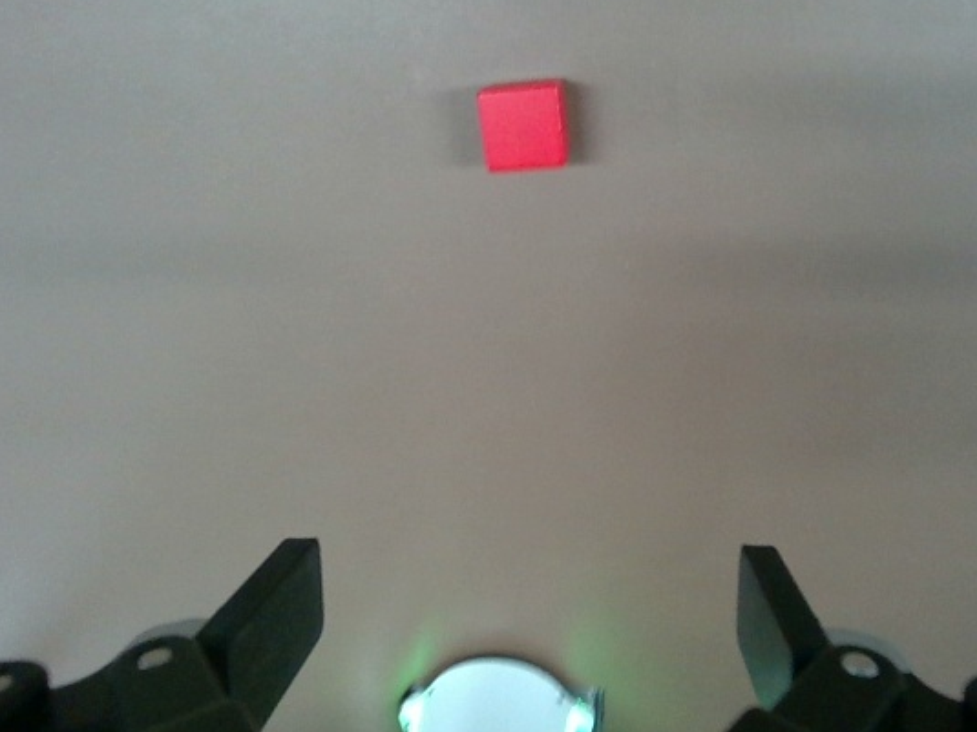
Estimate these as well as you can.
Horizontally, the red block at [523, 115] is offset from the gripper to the left.
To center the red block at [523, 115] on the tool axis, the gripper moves 2.1 cm left and 16.1 cm up.
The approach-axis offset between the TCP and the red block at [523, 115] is 27.6 cm.
